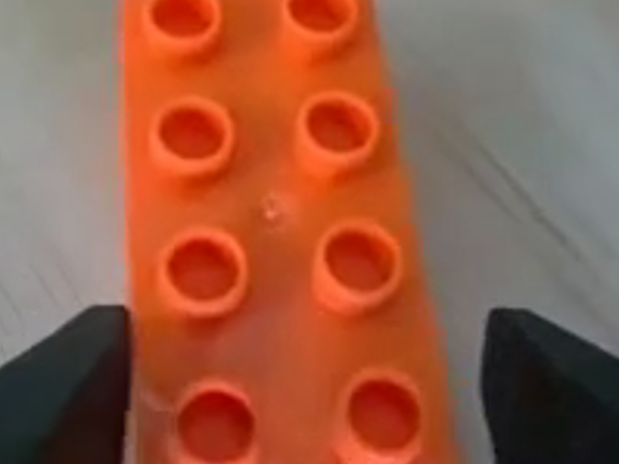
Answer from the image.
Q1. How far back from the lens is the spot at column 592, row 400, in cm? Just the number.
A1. 8.5

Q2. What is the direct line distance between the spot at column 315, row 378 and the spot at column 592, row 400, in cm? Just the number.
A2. 2.7

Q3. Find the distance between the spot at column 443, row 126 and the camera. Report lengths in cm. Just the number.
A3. 14.0

